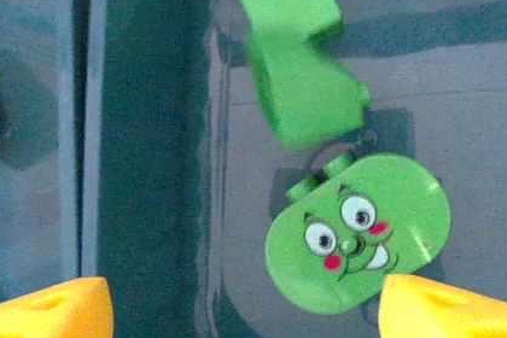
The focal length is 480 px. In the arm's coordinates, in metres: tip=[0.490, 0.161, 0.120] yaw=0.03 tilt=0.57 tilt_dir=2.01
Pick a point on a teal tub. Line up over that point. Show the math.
Teal tub: pixel (104, 73)
Spot straight below the gripper: (294, 239)
Error right in the picture ≈ -0.052 m
Error up in the picture ≈ 0.054 m
Picture right, in the arm's axes = (cos(yaw), sin(yaw)) = (cos(0.03), sin(0.03)) = (1.000, 0.030)
Picture up, in the arm's axes = (-sin(yaw), cos(yaw)) = (-0.030, 1.000)
Move = error right · picture right + error up · picture up = -0.052 · (1.000, 0.030) + 0.054 · (-0.030, 1.000) = (-0.054, 0.052) m
Goal = tip + move = (0.490, 0.161) + (-0.054, 0.052) = (0.436, 0.213) m
Distance to move = √((-0.054)² + 0.052²) = 0.075 m
Lined up to begin with (within 0.02 m)? 0.075 ≥ 0.02, so no
